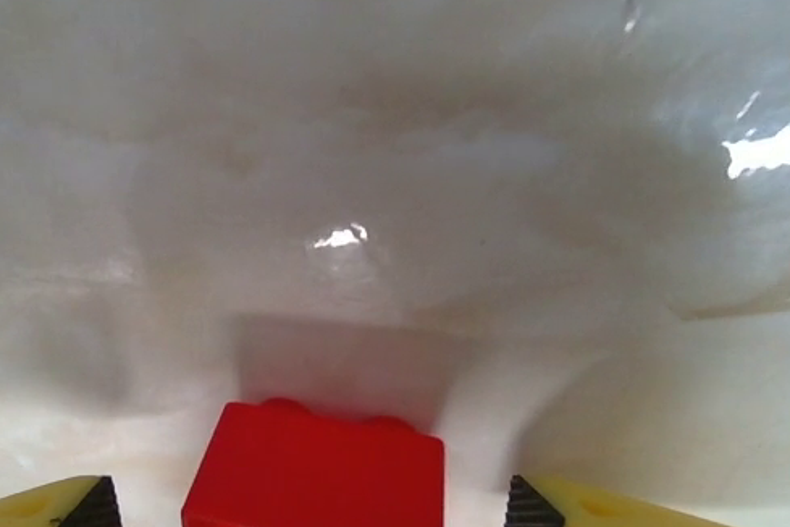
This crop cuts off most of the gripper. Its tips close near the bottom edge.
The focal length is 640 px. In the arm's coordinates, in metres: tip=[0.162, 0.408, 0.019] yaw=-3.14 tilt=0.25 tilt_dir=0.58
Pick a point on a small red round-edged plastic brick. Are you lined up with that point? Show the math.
Small red round-edged plastic brick: pixel (312, 514)
Spot straight below the gripper: (314, 507)
Gap right in the picture ≈ 0.002 m
Gap up in the picture ≈ 0.014 m
Picture right, in the arm's axes = (cos(yaw), sin(yaw)) = (cos(-3.14), sin(-3.14)) = (-1.000, -0.002)
Picture up, in the arm's axes = (-sin(yaw), cos(yaw)) = (0.002, -1.000)
Move = gap right × picture right + gap up × picture up = 0.002 × (-1.000, -0.002) + 0.014 × (0.002, -1.000) = (-0.002, -0.014) m
New position = tip + move = (0.162, 0.408) + (-0.002, -0.014) = (0.160, 0.394) m
Length of the move = √((-0.002)² + (-0.014)²) = 0.014 m
Lined up (within 0.02 m)? 0.014 < 0.02, so yes
